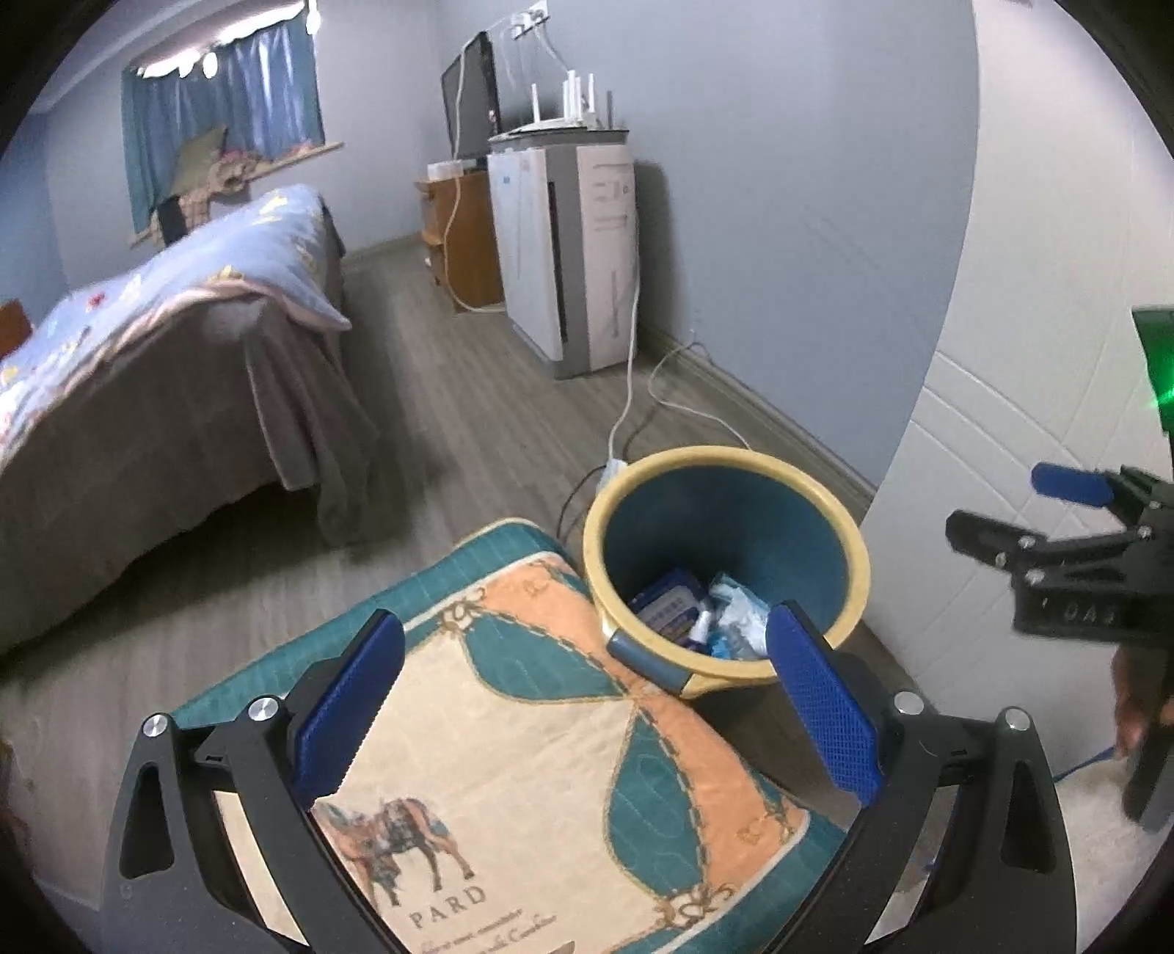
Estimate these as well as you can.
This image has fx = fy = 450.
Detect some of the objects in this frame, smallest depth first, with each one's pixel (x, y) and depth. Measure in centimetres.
1. bed: [517, 788], 26.1 cm
2. blue yellow trash bin: [756, 519], 48.4 cm
3. white air purifier: [563, 203], 81.1 cm
4. wooden cabinet: [458, 235], 130.5 cm

